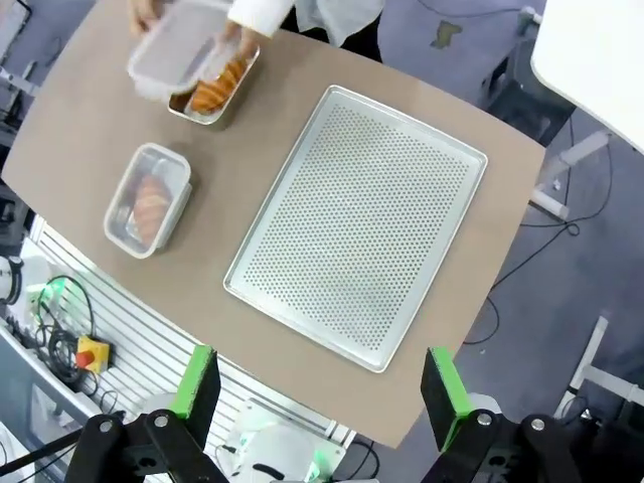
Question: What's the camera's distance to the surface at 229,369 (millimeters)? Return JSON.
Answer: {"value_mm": 751}

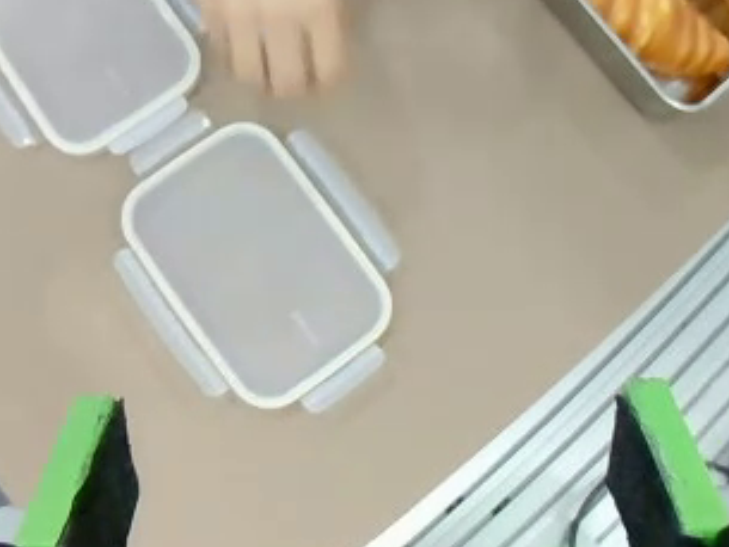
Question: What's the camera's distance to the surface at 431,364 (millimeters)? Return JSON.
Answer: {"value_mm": 616}

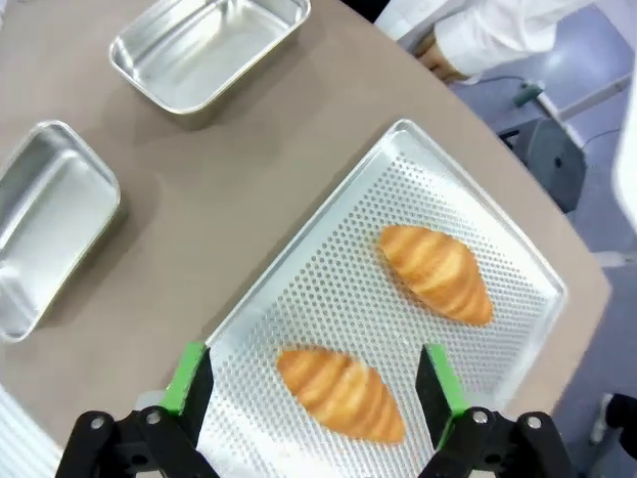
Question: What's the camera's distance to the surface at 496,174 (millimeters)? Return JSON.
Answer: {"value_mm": 403}

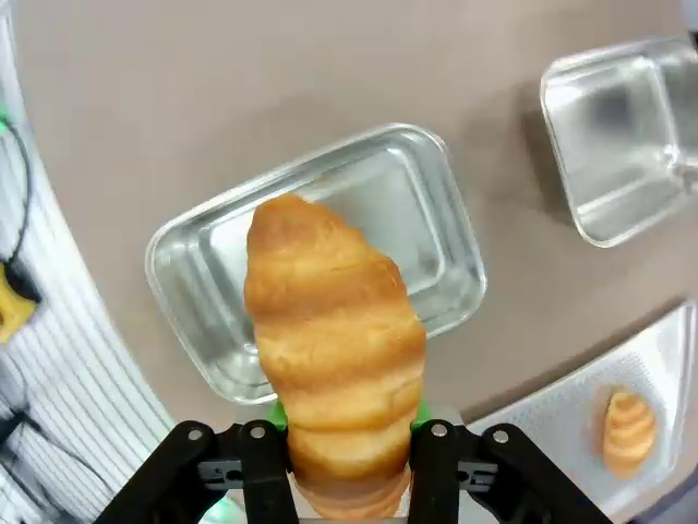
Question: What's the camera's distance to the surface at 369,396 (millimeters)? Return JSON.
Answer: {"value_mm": 100}

